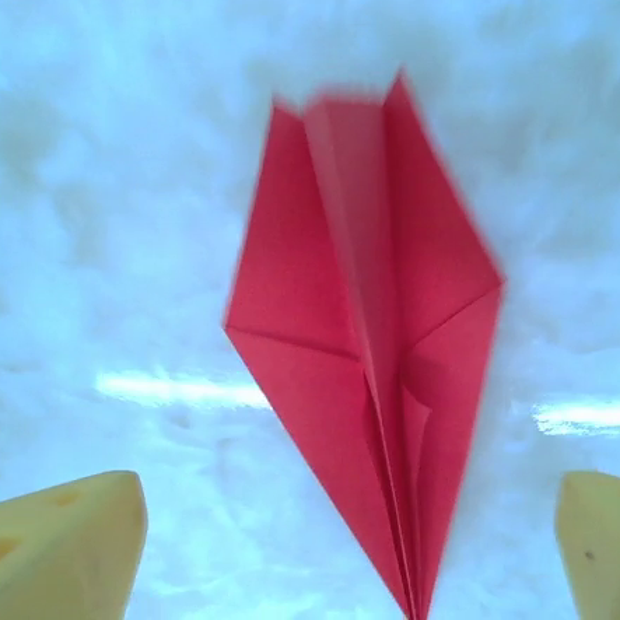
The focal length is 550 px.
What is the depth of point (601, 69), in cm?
21.3
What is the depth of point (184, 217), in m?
0.225
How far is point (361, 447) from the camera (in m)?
0.204
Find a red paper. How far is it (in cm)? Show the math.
Position in the image: (343, 287)
Endpoints: (229, 310), (486, 364)
Apparent span = sqrt((486 - 229)^2 + (364 - 310)^2) = 263 px
True span ≈ 10.1 cm
Distance from the camera = focal length * true span / apparent span = 550 * 10.1 / 263 = 21.1 cm
